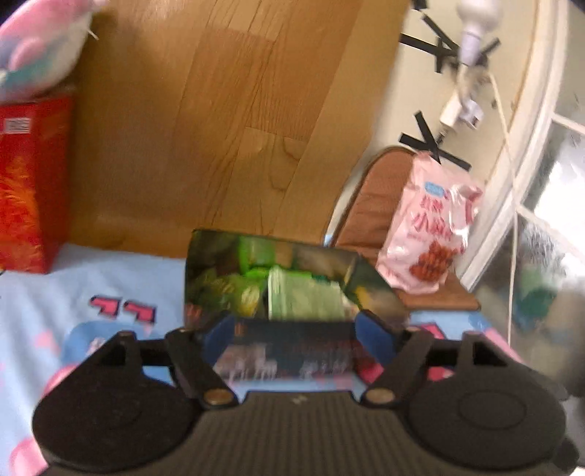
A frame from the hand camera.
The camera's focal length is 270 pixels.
Question: The surface at <100, 362> — depth?
Answer: 0.062 m.

Question: Quick one: depth of the dark printed box at <293, 352>?
Answer: 0.201 m.

Question: What depth would a depth sensor at the camera report for the surface at <250, 122>?
Answer: 0.300 m.

Question: Does the wooden headboard at <219, 121> sit beyond the 0.7 m mark from the camera?
Answer: No.

Question: As seen in the photo, which lies farther from the camera: the surface at <396, 93> or the surface at <87, 158>?
Answer: The surface at <396, 93>.

Question: So how far away from us is the surface at <211, 83> in this picture?
Answer: 0.257 m.

Question: Camera distance of the surface at <297, 50>?
Answer: 0.258 m.

